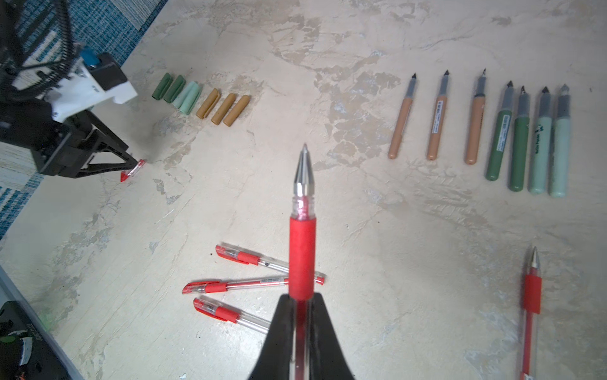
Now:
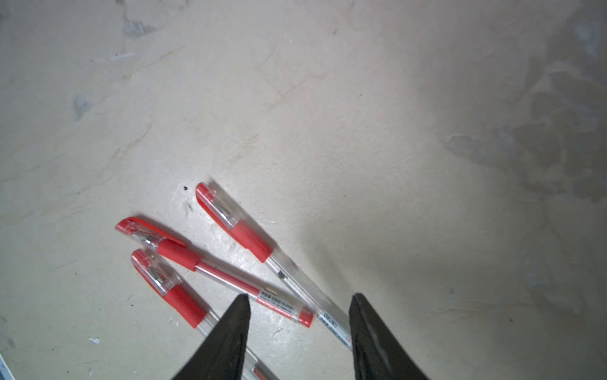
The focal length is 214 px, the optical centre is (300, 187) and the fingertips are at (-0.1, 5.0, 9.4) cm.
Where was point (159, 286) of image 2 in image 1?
[211, 310]
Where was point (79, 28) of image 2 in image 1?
[147, 213]
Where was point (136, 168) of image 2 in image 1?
[185, 259]
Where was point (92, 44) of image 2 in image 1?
[154, 216]
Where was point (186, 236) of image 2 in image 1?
[217, 278]
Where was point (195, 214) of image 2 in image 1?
[219, 264]
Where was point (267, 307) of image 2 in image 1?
[267, 285]
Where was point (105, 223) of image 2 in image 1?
[175, 297]
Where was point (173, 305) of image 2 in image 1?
[221, 317]
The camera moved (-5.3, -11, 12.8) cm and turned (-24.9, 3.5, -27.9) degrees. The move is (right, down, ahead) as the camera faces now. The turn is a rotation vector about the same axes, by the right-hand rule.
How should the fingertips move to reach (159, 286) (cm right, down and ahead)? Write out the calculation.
Match in image 1: (211, 310)
Lens distortion: small
Without the rotation = (211, 310) rotated by (24.9, -3.5, 27.9) degrees = (181, 158)
Parallax in y = 158 - 286 = -128 px
Pixels from centre = 158 - 187 = -29 px
Depth = (focal length * move down - pixels from centre * move ahead) / parallax = (214 * (-11) - (-29) * 12.8) / (-128) = (-2354 - (-371.2)) / (-128) = -1982.8 / (-128) = 15.5 cm
Right of the camera: about -10.2 cm
Down from the camera: about 6.8 cm
From the fingertips = (right, down, depth) - fingertips = (-10.2, 6.8, 15.5) - (-0.1, 5.0, 9.4) = (-10.1, 1.8, 6.1) cm
Would the fingertips close on that exact spot? no
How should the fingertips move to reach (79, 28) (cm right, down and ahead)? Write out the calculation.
Match in image 1: (147, 213)
Lens distortion: small
Without the rotation = (147, 213) rotated by (24.9, -3.5, 27.9) degrees = (136, 25)
Parallax in x = 136 - 79 = 57 px
Pixels from centre = 136 - 300 = -164 px
Depth = (focal length * move right - pixels from centre * move ahead) / parallax = (214 * (-5.3) - (-164) * 12.8) / 57 = (-1134.2 - (-2099.2)) / 57 = 965 / 57 = 16.9 cm
Right of the camera: about -17.5 cm
Down from the camera: about -11.7 cm
From the fingertips = (right, down, depth) - fingertips = (-17.5, -11.7, 16.9) - (-0.1, 5.0, 9.4) = (-17.4, -16.7, 7.5) cm
Would the fingertips close on that exact spot? no
